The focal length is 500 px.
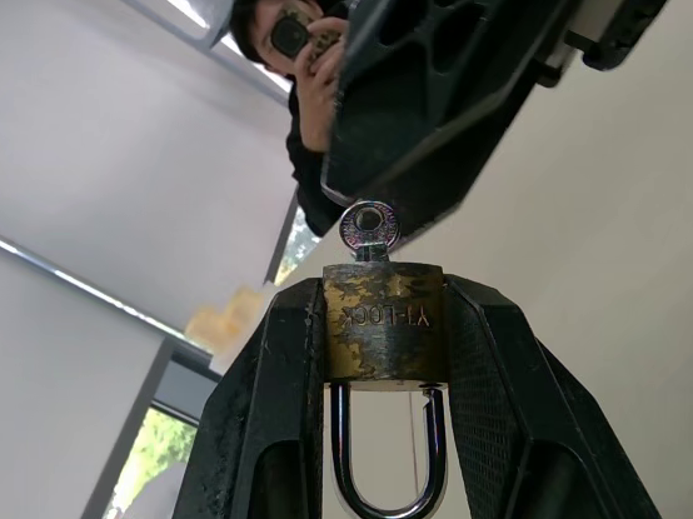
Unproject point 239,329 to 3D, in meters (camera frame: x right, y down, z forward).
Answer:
(-0.129, 0.084, 0.591)

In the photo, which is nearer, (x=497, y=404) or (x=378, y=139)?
(x=497, y=404)

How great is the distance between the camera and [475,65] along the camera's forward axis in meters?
0.075

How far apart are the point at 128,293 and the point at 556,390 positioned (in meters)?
1.057

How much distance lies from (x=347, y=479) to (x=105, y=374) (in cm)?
96.3

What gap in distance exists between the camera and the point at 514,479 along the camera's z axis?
6.3cm

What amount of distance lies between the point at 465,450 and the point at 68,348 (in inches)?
38.89

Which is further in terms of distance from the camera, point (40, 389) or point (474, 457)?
point (40, 389)

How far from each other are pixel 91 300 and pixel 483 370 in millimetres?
1025

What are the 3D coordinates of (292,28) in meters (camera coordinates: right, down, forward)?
(-0.086, -0.365, 0.767)

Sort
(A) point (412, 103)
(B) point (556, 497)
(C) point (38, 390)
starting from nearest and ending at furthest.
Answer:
1. (B) point (556, 497)
2. (A) point (412, 103)
3. (C) point (38, 390)

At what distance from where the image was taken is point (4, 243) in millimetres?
902

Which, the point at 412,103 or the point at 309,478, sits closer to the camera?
the point at 309,478

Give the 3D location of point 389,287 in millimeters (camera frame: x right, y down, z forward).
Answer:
(8, 5, 95)

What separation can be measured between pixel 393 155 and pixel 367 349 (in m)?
0.036

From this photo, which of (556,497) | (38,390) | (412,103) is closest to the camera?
(556,497)

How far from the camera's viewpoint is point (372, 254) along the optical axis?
0.104 metres

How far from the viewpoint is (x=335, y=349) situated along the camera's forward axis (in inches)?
3.58

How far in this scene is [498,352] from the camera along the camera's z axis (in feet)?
0.230

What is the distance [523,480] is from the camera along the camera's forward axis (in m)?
0.062

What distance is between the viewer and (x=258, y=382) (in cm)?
6.6

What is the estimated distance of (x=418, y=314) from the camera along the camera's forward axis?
9.3 centimetres

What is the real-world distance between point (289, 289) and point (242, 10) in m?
0.975
